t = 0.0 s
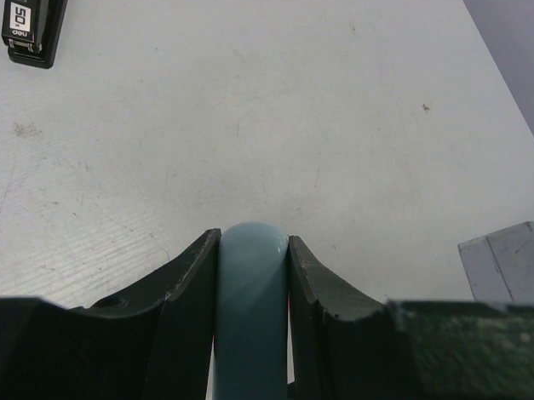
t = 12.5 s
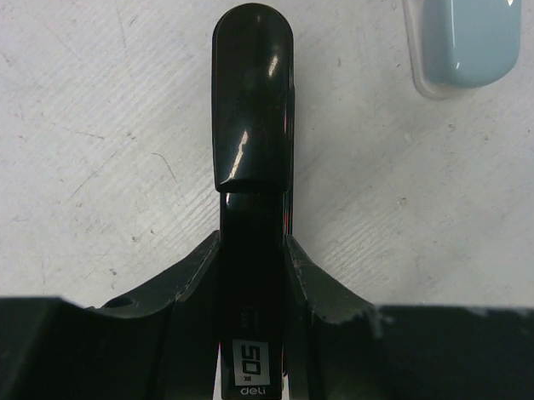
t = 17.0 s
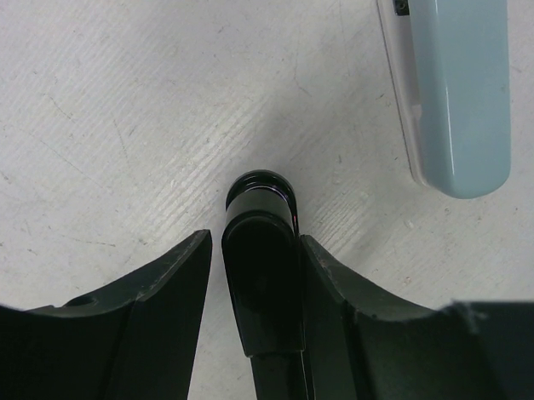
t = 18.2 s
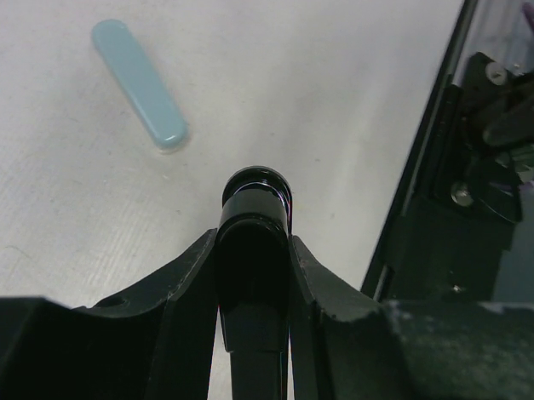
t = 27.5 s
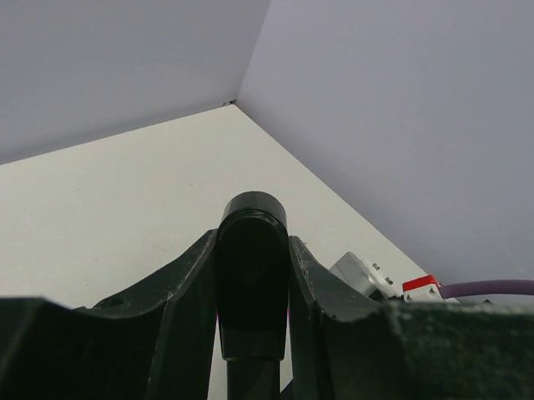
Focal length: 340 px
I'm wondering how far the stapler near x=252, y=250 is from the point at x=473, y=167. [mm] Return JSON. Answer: {"answer_mm": 609}
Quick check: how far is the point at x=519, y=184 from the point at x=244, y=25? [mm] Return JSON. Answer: {"answer_mm": 599}
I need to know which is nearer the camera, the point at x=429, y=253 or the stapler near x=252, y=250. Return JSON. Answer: {"answer": "stapler near x=252, y=250"}
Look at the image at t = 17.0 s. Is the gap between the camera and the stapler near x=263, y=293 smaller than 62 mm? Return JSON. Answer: {"answer": false}
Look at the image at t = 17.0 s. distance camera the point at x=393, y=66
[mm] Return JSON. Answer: {"answer_mm": 165}
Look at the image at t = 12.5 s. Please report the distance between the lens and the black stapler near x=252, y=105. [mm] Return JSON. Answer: {"answer_mm": 109}
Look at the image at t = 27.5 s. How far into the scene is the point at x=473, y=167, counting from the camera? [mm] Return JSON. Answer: {"answer_mm": 596}
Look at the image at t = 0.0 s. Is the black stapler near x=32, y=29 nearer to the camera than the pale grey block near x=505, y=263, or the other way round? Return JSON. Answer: {"answer": "pale grey block"}
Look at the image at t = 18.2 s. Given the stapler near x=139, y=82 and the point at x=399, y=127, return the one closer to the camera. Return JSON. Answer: {"answer": "stapler near x=139, y=82"}
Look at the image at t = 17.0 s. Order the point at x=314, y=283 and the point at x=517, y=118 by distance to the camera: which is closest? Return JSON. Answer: {"answer": "point at x=314, y=283"}
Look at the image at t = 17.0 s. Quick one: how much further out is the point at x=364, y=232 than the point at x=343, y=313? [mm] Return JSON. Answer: {"answer_mm": 114}
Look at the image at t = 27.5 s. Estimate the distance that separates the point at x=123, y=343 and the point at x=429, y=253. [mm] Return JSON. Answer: {"answer_mm": 756}
